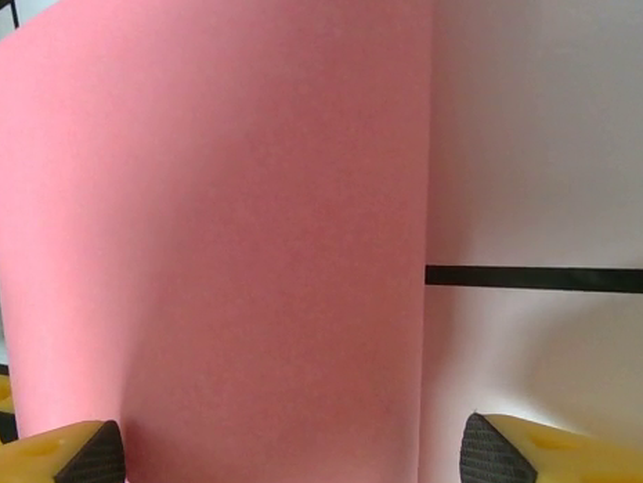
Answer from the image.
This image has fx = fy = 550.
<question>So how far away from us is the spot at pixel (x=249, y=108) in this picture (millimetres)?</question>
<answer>80 millimetres.</answer>
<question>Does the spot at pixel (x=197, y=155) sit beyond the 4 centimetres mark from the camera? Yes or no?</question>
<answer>Yes.</answer>
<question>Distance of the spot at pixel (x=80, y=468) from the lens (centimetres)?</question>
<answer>7.4 centimetres.</answer>
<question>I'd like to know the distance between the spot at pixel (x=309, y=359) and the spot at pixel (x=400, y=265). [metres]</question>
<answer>0.022 metres.</answer>
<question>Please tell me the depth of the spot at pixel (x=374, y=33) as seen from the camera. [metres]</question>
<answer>0.081 metres.</answer>
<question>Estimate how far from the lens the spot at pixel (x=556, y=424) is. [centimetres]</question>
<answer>10.1 centimetres.</answer>
